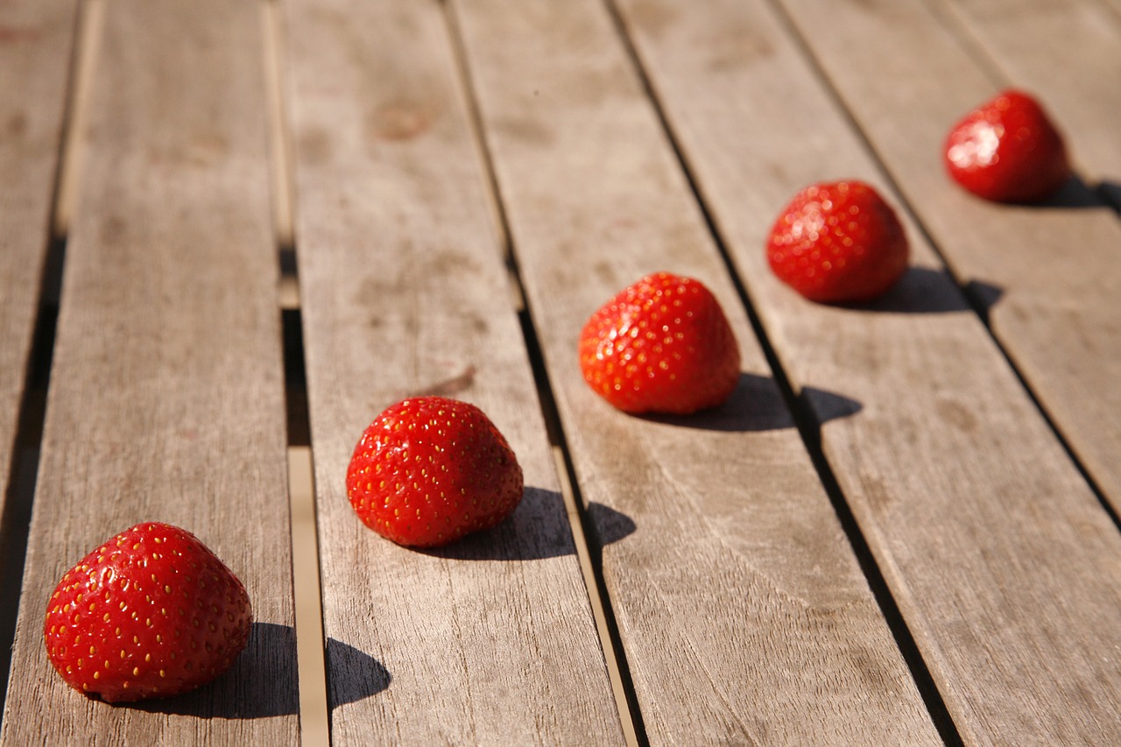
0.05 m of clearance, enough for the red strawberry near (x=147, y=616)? Yes
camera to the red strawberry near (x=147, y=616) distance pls 294 mm
